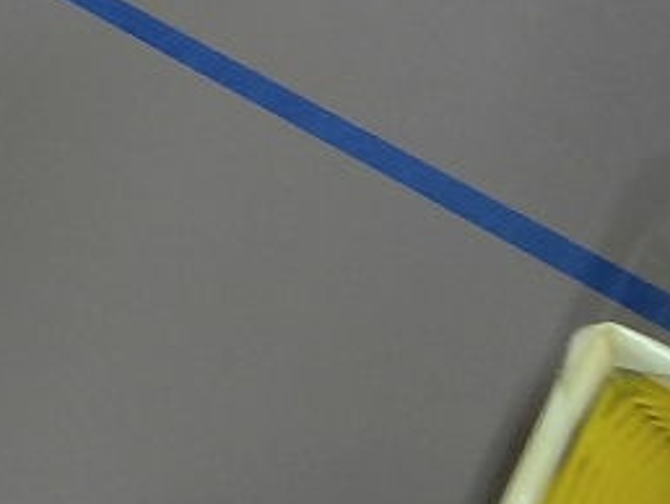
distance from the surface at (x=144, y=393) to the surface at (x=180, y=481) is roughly 3 centimetres
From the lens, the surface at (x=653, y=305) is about 37 centimetres away.
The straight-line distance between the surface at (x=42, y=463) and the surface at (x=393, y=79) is 20 centimetres.
